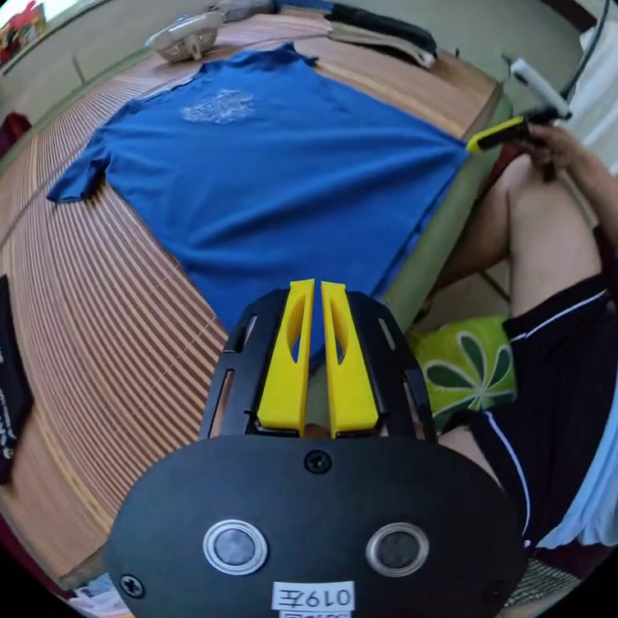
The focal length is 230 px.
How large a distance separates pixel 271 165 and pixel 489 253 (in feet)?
2.558

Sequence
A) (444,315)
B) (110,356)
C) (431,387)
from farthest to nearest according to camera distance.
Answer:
(444,315), (431,387), (110,356)

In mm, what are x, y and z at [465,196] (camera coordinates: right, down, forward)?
(421, -290, 482)

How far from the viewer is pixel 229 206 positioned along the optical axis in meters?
0.385

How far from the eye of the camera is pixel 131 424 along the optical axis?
0.289m

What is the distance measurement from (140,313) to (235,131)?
0.463 m

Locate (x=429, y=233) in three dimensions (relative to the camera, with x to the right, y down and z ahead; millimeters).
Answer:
(250, -153, 423)

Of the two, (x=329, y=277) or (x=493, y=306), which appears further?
(x=493, y=306)

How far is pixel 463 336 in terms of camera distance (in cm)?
53.2

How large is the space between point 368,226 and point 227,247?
0.843 feet

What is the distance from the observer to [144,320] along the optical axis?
0.332 meters

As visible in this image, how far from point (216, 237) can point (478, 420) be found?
0.653 metres

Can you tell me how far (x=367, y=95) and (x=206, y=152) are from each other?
0.542m

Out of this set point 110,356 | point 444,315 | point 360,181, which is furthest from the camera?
point 444,315

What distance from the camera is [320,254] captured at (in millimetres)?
381

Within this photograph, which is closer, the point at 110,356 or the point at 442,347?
the point at 110,356

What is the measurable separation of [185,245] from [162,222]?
7.8 centimetres

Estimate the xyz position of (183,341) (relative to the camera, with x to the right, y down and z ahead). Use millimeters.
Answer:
(-196, 54, 331)

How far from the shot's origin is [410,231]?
41.0cm

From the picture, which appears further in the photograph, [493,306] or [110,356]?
[493,306]

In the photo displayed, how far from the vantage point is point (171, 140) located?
42.3 cm

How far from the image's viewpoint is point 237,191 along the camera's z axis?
394 mm

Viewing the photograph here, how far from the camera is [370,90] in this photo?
1.750ft
